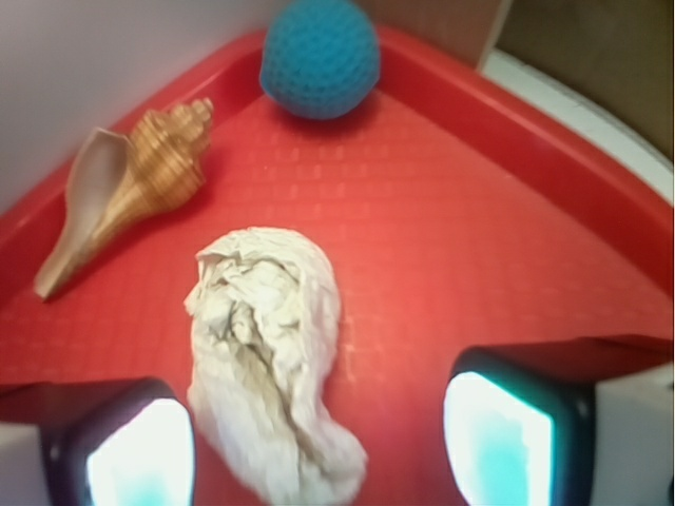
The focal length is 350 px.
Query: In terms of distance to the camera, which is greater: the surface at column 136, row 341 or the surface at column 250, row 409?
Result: surface at column 136, row 341
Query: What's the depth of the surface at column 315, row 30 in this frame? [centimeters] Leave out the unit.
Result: 10.6
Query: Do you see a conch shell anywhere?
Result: Yes
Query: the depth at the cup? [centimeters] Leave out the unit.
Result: Cup not visible
